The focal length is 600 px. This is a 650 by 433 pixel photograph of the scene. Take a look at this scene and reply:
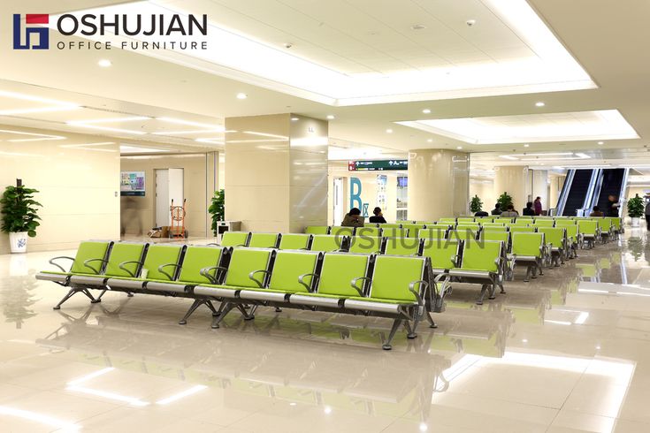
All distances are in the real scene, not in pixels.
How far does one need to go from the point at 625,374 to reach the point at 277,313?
12.6 feet

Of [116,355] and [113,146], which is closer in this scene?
[116,355]

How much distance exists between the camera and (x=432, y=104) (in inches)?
454

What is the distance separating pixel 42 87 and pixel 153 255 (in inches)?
181

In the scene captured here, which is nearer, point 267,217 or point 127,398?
point 127,398

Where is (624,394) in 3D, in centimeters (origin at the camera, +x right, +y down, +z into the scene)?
(210, 125, 420)

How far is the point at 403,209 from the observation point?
1293 inches

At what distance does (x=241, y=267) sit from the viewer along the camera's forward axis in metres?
6.75

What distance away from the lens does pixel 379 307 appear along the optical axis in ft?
17.9

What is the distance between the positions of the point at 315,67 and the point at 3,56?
4.86 m

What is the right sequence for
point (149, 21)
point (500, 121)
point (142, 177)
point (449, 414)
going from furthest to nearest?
point (142, 177) → point (500, 121) → point (149, 21) → point (449, 414)

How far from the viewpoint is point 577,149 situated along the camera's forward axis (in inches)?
808

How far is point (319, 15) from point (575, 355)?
4.92m

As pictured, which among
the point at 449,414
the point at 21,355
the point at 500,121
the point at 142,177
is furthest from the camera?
the point at 142,177

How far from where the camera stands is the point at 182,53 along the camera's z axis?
8258mm

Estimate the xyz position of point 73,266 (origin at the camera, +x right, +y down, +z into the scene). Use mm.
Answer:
(-3237, 644, 7715)

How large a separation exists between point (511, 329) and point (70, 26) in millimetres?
5979

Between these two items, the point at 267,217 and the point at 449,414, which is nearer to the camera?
the point at 449,414

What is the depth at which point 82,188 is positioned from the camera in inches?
707

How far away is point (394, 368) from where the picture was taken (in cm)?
489

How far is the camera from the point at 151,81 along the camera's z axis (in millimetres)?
9477

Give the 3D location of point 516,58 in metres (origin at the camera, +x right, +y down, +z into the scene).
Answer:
(3.06, -2.52, 9.55)

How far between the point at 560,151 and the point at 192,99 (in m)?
15.4
